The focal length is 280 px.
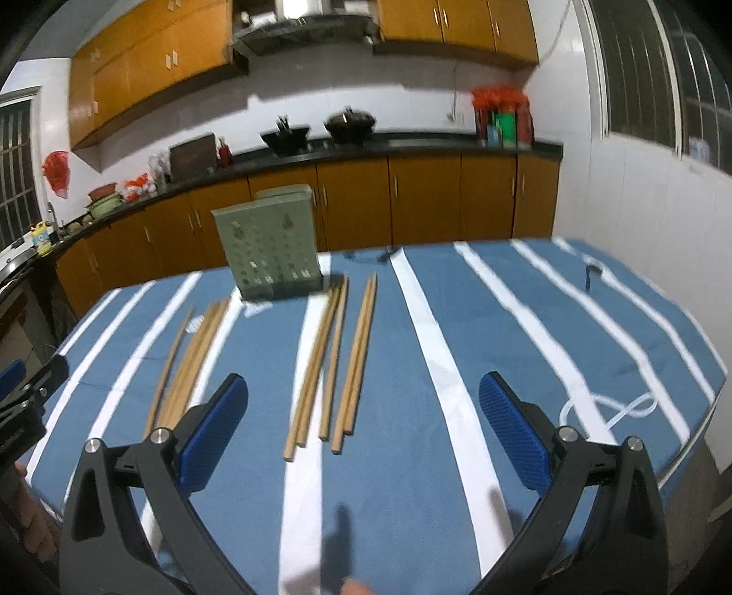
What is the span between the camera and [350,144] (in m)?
1.490

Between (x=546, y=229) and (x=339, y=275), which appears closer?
(x=339, y=275)

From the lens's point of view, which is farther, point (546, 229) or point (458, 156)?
point (546, 229)

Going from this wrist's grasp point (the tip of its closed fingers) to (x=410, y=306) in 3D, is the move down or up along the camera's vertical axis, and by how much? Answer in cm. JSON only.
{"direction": "up", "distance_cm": 2.6}

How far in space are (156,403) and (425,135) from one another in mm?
2108

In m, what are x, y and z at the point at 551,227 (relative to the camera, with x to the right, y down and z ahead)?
(1.311, -0.496, 1.596)

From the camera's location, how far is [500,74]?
147.5 centimetres

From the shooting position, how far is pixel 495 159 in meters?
1.356

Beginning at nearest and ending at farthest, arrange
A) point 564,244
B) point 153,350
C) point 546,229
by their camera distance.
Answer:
point 153,350 < point 564,244 < point 546,229

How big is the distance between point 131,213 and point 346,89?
1.663 meters

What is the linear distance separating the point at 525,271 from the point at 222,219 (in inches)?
18.57

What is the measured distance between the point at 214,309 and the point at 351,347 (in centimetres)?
23.1

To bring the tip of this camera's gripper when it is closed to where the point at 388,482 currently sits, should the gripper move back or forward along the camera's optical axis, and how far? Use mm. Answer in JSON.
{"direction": "forward", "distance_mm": 42}

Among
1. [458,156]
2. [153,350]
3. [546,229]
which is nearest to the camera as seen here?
[153,350]

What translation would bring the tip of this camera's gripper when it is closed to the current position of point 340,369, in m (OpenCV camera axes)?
(-0.025, 0.035, 0.146)

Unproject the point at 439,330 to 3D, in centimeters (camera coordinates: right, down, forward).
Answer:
(8.7, 3.7, 31.3)

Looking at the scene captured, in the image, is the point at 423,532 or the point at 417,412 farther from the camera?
the point at 417,412

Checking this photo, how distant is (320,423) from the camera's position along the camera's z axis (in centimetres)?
21.6

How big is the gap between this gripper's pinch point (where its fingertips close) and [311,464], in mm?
116

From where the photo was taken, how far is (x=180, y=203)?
1.327m

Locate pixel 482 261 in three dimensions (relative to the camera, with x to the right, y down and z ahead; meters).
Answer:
(0.208, -0.065, 0.458)

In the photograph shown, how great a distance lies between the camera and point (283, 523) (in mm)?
143

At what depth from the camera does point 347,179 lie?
1384 mm

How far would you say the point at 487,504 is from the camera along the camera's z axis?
144mm

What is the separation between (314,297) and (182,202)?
4.820ft

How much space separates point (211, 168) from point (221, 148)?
169mm

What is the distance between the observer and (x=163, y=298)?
1.391 feet
